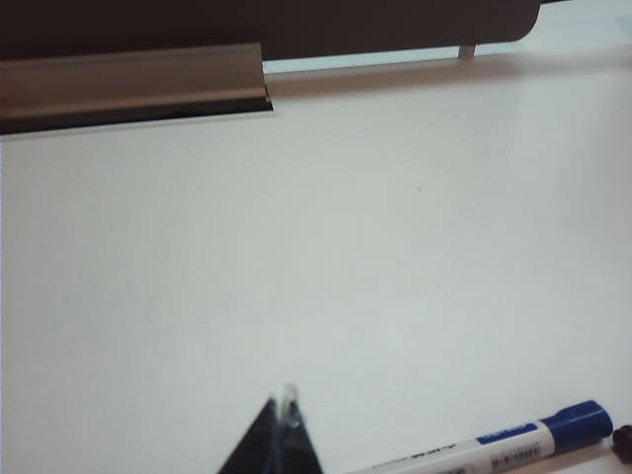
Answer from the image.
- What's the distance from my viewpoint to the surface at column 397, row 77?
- Approx. 63.4 centimetres.
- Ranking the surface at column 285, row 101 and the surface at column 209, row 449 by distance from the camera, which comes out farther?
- The surface at column 285, row 101.
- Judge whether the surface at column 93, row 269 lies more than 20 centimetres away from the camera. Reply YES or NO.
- YES.
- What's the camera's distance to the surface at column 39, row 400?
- Approx. 23.1 centimetres.
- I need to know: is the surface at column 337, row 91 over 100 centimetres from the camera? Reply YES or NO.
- NO.
